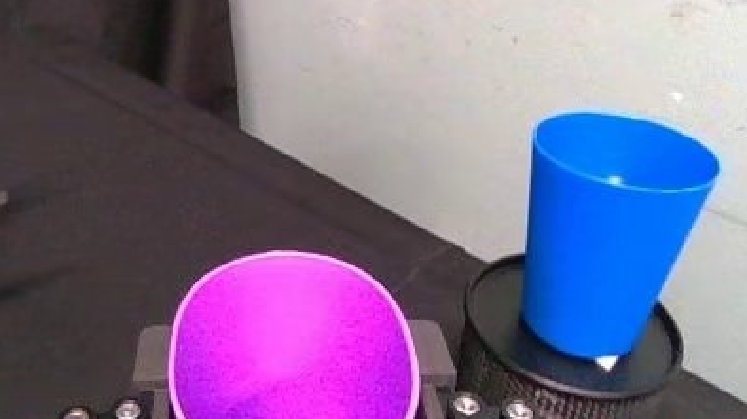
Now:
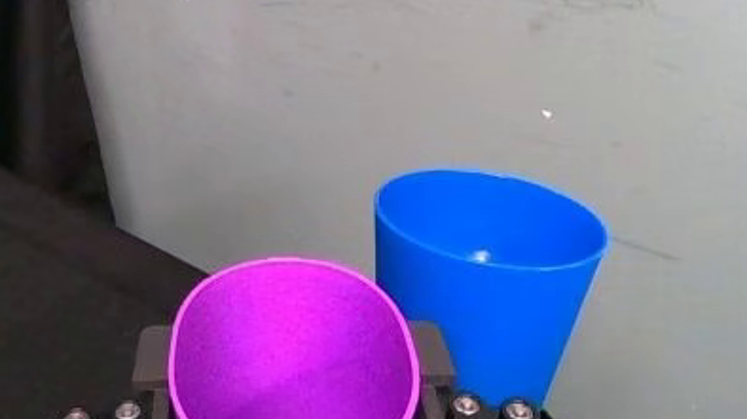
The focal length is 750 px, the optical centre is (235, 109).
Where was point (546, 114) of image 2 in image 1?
[677, 97]
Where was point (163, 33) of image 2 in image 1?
out of view
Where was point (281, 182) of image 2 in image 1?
[406, 141]
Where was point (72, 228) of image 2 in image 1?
[243, 147]
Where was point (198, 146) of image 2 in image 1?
[329, 101]
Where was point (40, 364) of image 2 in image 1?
[228, 245]
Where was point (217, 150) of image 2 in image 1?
[347, 106]
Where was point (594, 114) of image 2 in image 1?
[723, 100]
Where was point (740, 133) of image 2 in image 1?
out of view
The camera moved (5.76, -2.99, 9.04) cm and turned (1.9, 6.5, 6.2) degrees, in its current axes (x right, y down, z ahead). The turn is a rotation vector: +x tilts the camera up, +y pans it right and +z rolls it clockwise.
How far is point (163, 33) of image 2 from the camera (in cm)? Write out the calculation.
Same point in image 1: out of view, so can't triangulate
Depth ≈ 87.1 cm
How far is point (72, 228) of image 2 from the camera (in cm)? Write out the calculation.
Same point in image 1: (243, 147)
Lens distortion: small
With the camera's turn undone = (243, 147) rotated by (-1.9, -6.5, -6.2) degrees = (163, 176)
Disparity in x = 163 − 72 = 91 px
Pixels from centre = 163 − 235 = -72 px
Depth = (focal length × move right − pixels from centre × move ahead) ÷ disparity = (750 × 5.76 − (-72) × 9.04) ÷ 91 = (4320 − (-650.88)) ÷ 91 = 4970.88 ÷ 91 = 54.6 cm
